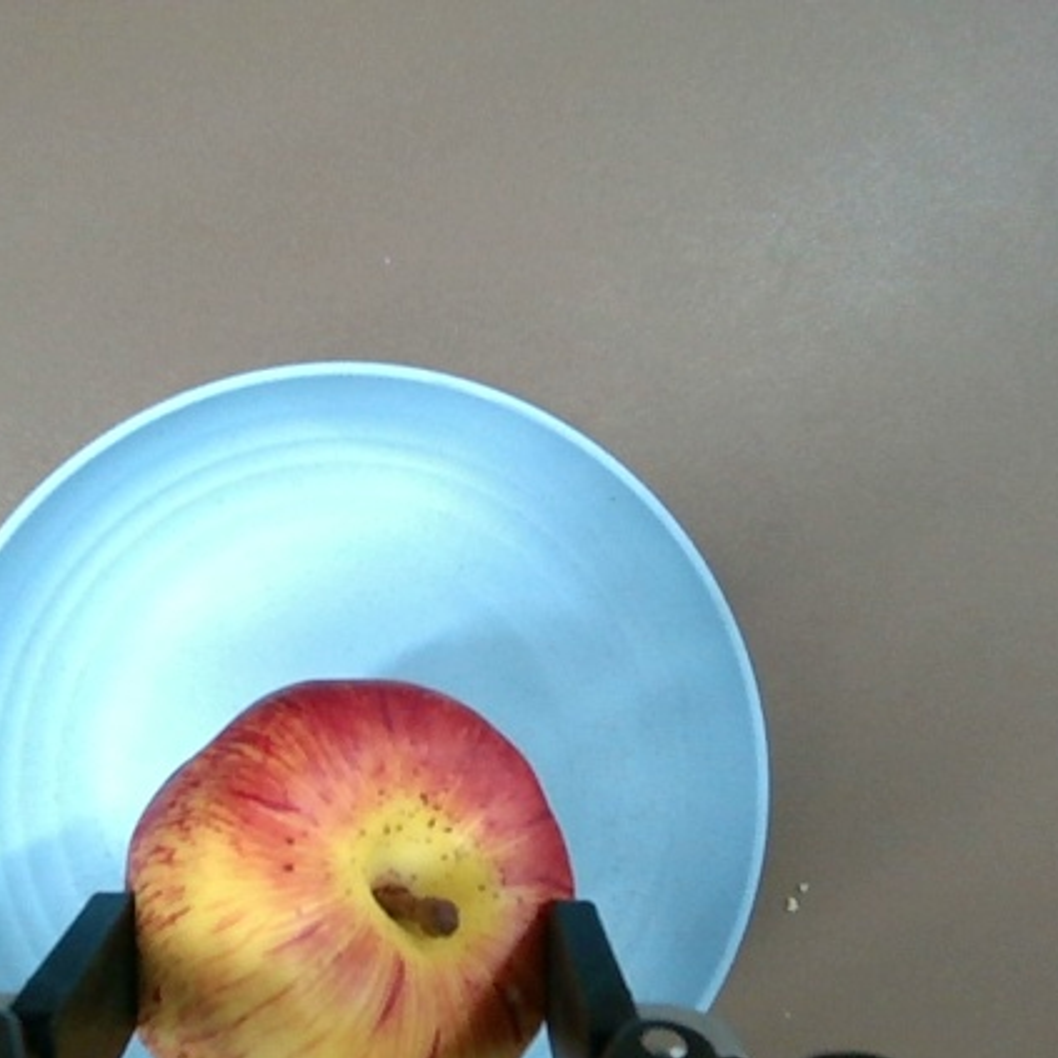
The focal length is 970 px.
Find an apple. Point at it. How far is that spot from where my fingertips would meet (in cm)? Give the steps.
Where the fingertips would meet: at (342, 977), depth: about 16.4 cm
Apple: at (348, 869), depth: about 13.7 cm
Ahead = object depth - fingertip depth = 13.7 - 16.4 = -2.7 cm
Right of the fingertips: about 0.3 cm
Down from the fingertips: about -2.6 cm
Straight-line distance = sqrt(ahead^2 + right^2 + down^2) = sqrt((-2.7)^2 + 0.3^2 + (-2.6)^2) = 3.8 cm
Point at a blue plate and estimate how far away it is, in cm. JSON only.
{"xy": [281, 526], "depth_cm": 24.2}
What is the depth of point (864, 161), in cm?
27.1
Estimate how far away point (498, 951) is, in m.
0.141
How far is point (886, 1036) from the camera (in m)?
0.264
